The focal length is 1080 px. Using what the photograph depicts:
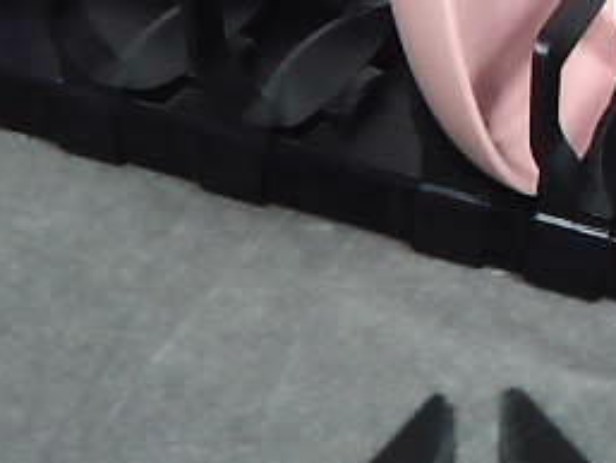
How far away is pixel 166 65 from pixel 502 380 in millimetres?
176

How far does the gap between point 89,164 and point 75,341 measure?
0.285 feet

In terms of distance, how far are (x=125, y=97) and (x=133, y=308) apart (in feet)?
0.26

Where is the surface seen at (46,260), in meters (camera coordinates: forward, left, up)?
(0.338, 0.076, -0.008)

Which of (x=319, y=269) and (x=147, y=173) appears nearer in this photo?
(x=319, y=269)

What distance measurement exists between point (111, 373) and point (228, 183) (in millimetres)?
81

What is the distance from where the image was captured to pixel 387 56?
411mm

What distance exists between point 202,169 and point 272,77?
39mm

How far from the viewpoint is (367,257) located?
0.33m

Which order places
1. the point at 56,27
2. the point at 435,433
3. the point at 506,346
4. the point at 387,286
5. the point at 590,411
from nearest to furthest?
the point at 435,433 < the point at 590,411 < the point at 506,346 < the point at 387,286 < the point at 56,27

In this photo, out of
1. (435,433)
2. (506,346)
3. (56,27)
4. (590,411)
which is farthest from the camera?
(56,27)

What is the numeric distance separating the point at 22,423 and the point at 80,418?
13 millimetres

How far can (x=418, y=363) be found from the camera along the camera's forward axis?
29.5cm

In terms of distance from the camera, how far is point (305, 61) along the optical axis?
38.0 cm

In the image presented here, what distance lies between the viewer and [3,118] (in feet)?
1.30

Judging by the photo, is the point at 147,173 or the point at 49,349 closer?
the point at 49,349

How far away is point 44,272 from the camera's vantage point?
334 mm

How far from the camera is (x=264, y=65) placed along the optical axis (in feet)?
1.31

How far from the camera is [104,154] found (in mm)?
376

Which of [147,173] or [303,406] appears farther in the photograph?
[147,173]

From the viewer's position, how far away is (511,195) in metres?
0.31

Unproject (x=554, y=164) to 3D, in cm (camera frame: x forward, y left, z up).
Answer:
(30.4, -7.0, 1.9)

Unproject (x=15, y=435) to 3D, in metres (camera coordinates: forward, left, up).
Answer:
(0.284, 0.070, -0.049)
